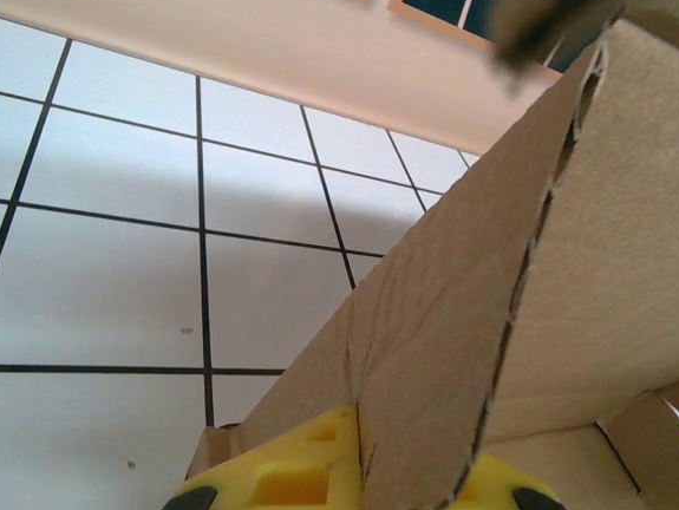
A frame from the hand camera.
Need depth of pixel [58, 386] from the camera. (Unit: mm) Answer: ~200 mm.
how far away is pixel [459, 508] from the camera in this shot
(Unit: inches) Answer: ~2.3 in.
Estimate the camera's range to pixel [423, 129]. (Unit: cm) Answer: ~56.3 cm.
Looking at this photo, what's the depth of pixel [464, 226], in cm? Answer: ~7.0 cm.
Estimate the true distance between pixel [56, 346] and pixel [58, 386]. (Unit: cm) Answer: ~2.0 cm.
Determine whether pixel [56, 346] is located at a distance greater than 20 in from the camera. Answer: No.
